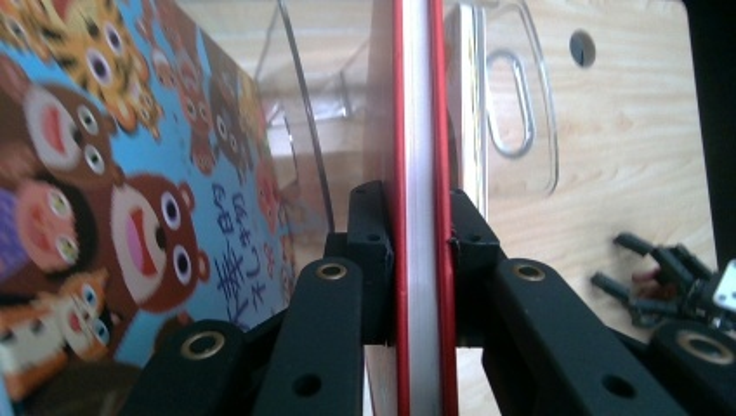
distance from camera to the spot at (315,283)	7 cm
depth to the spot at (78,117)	9 cm
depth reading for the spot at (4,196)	7 cm
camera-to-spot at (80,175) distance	9 cm
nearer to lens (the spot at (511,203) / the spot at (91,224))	the spot at (91,224)
